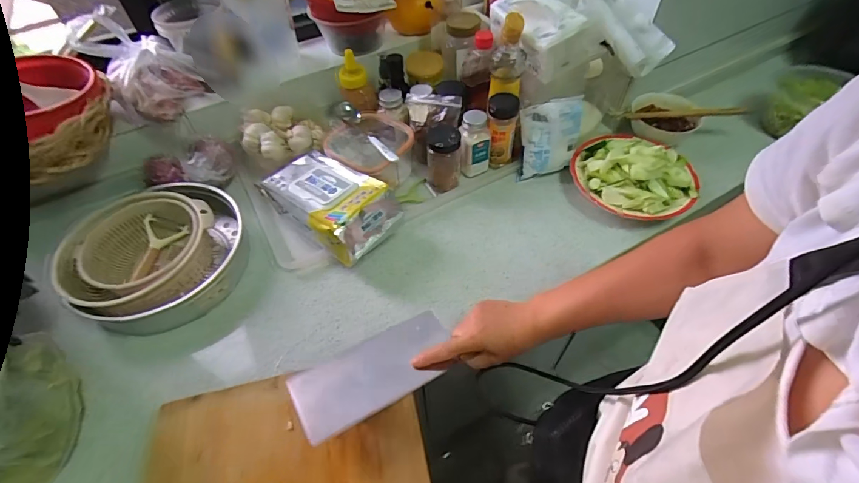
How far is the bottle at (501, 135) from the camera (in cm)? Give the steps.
Endpoints: (503, 92), (498, 167)
Physical size: about 14.0 cm
Apparent size = sqrt((503 - 498)^2 + (167 - 92)^2) = 75 px
Focal length: about 410 px
Distance = focal length * physical size / apparent size = 410 * 14.0 / 75 = 76.5 cm
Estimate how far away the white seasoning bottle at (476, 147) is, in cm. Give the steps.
Endpoints: (474, 109), (476, 176)
Physical size: about 12.2 cm
Apparent size = sqrt((476 - 474)^2 + (176 - 109)^2) = 67 px
Distance = focal length * physical size / apparent size = 410 * 12.2 / 67 = 74.7 cm
